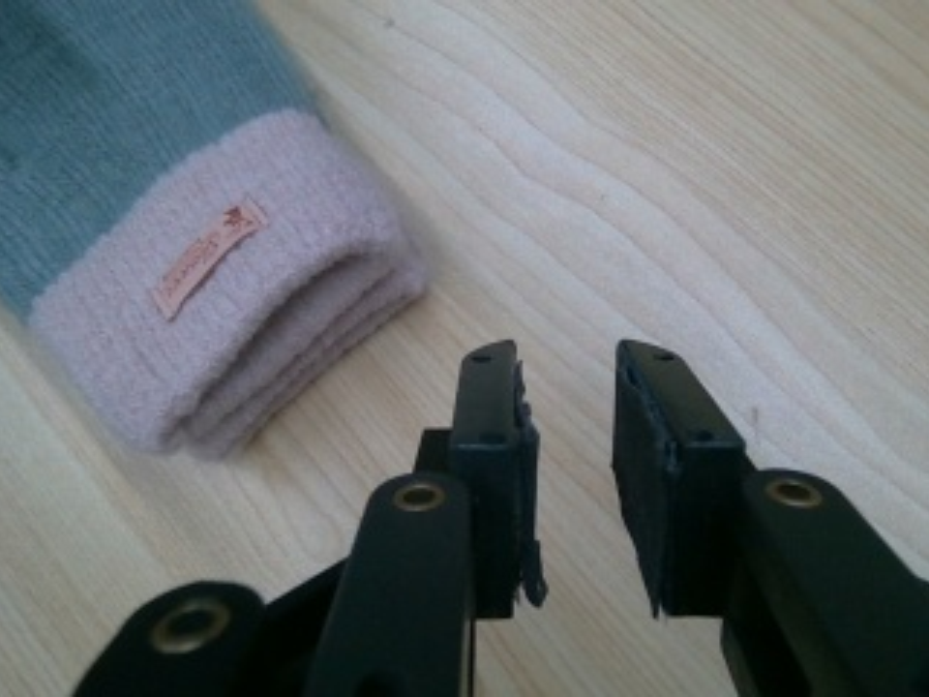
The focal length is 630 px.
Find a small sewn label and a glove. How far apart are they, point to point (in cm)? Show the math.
Small sewn label: pixel (242, 219), depth ≈ 14.0 cm
Glove: pixel (76, 155), depth ≈ 17.4 cm
Offset in the image plane ≈ 6.6 cm
Depth offset = 17.4 − 14.0 = 3.4 cm
Total distance = √(offset in the image plane² + depth offset²) = √(6.6² + 3.4²) = 7.4 cm
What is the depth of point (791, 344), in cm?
17.8
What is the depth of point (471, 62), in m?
0.20
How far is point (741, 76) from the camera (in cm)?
20.0
